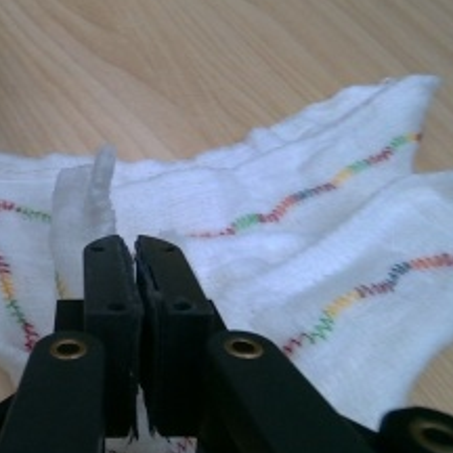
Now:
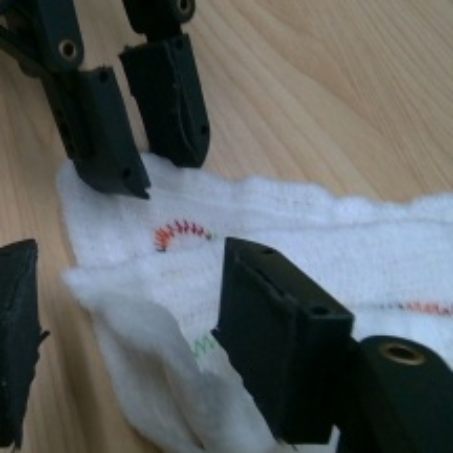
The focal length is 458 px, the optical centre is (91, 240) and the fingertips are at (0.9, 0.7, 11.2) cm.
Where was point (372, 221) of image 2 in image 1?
[156, 175]
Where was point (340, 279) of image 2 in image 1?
[129, 227]
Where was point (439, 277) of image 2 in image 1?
[208, 211]
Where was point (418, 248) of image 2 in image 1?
[193, 191]
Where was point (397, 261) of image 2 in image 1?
[175, 203]
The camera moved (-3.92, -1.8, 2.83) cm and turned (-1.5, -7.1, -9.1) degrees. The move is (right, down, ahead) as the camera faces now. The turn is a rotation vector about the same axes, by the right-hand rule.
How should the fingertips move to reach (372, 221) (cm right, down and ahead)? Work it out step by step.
Same point in image 1: (156, 175)
Lens distortion: small
Without the rotation = (156, 175) rotated by (1.5, 7.1, 9.1) degrees = (226, 177)
Shift in x = 226 - 372 = -146 px
Pixels from centre = 226 - 91 = 135 px
Depth = (focal length * move right - pixels from centre * move ahead) / shift = (458 * (-3.92) - 135 * 2.83) / (-146) = (-1795.36 - 382.05) / (-146) = -2177.41 / (-146) = 14.9 cm
Right of the camera = (x - centre x) * depth / focal length = (372 - 91) * 14.9 / 458 = 9.1 cm
Down from the camera = (y - centre y) * depth / focal length = (221 - 240) * 14.9 / 458 = -0.6 cm
Offset = (right, down, depth) - fingertips = (9.1, -0.6, 14.9) - (0.9, 0.7, 11.2) = (8.2, -1.3, 3.7) cm
Between the fingers? no
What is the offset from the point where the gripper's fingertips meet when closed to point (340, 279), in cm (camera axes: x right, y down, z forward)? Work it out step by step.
Same point in image 1: (129, 227)
Lens distortion: small
Without the rotation = (129, 227) rotated by (1.5, 7.1, 9.1) degrees = (189, 226)
Shift in x = 189 - 340 = -151 px
Pixels from centre = 189 - 91 = 98 px
Depth = (focal length * move right - pixels from centre * move ahead) / shift = (458 * (-3.92) - 98 * 2.83) / (-151) = (-1795.36 - 277.34) / (-151) = -2072.7 / (-151) = 13.7 cm
Right of the camera = (x - centre x) * depth / focal length = (340 - 91) * 13.7 / 458 = 7.4 cm
Down from the camera = (y - centre y) * depth / focal length = (279 - 240) * 13.7 / 458 = 1.2 cm
Offset = (right, down, depth) - fingertips = (7.4, 1.2, 13.7) - (0.9, 0.7, 11.2) = (6.5, 0.5, 2.5) cm
Between the fingers? no
